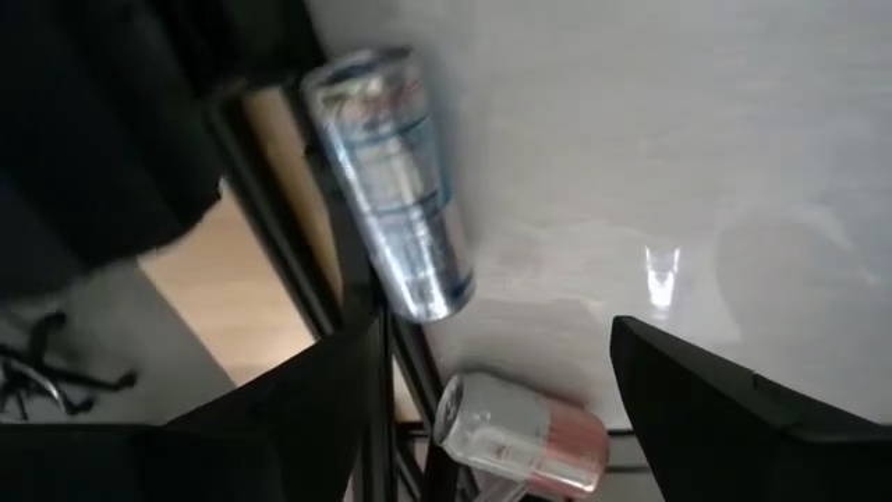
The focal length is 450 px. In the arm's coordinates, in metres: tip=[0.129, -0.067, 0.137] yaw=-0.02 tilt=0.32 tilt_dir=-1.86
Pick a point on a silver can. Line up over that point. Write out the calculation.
Silver can: pixel (390, 183)
Spot straight below the gripper: (496, 113)
Error right in the picture ~ -0.044 m
Error up in the picture ~ -0.012 m
Picture right, in the arm's axes = (cos(yaw), sin(yaw)) = (cos(-0.02), sin(-0.02)) = (1.000, -0.020)
Picture up, in the arm's axes = (-sin(yaw), cos(yaw)) = (0.020, 1.000)
Move = error right * picture right + error up * picture up = -0.044 * (1.000, -0.020) + (-0.012) * (0.020, 1.000) = (-0.044, -0.011) m
Target = tip + move = (0.129, -0.067) + (-0.044, -0.011) = (0.085, -0.078) m
Length of the move = sqrt((-0.044)**2 + (-0.011)**2) = 0.045 m
Already lined up (within 0.02 m)? 0.045 >= 0.02, so no
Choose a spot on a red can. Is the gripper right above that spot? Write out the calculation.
Red can: pixel (524, 435)
Spot straight below the gripper: (496, 113)
Error right in the picture ~ 0.031 m
Error up in the picture ~ -0.204 m
Picture right, in the arm's axes = (cos(yaw), sin(yaw)) = (cos(-0.02), sin(-0.02)) = (1.000, -0.020)
Picture up, in the arm's axes = (-sin(yaw), cos(yaw)) = (0.020, 1.000)
Move = error right * picture right + error up * picture up = 0.031 * (1.000, -0.020) + (-0.204) * (0.020, 1.000) = (0.027, -0.205) m
Target = tip + move = (0.129, -0.067) + (0.027, -0.205) = (0.156, -0.272) m
Length of the move = sqrt(0.027**2 + (-0.205)**2) = 0.207 m
Lined up (within 0.02 m)? 0.207 >= 0.02, so no
